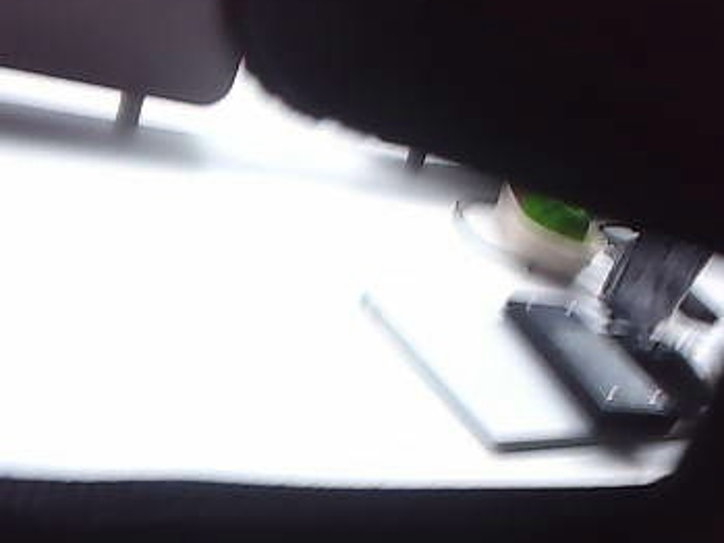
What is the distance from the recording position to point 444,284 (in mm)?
952

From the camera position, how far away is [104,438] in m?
0.55

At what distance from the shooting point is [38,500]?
15.8 centimetres

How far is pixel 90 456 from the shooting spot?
1.734 ft

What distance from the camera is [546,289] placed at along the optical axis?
106.6 cm

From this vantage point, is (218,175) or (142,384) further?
(218,175)

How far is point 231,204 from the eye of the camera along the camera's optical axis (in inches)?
36.99

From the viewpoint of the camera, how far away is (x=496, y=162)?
0.20 metres

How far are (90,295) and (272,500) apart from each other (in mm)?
528

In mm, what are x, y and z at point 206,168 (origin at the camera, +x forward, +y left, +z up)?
(1002, 164, 108)

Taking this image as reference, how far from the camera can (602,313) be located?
3.454ft

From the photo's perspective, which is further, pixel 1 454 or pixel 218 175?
pixel 218 175

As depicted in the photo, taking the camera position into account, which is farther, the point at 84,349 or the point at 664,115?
the point at 84,349

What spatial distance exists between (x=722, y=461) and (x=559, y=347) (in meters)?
0.62

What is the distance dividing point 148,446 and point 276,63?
40.7 cm

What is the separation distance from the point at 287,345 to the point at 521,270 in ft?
1.46

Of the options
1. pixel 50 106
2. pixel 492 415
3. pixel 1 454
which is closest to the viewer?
pixel 1 454

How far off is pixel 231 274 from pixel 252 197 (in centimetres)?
19.3

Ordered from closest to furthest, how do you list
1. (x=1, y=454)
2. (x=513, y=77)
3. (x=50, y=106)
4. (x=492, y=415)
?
(x=513, y=77), (x=1, y=454), (x=492, y=415), (x=50, y=106)

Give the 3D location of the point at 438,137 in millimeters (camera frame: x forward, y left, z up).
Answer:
(195, -16, 27)

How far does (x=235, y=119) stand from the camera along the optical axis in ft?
3.89

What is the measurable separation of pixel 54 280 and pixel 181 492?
541 mm

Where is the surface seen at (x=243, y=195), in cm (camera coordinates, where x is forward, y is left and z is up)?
(97.5, 12.2, 7.7)
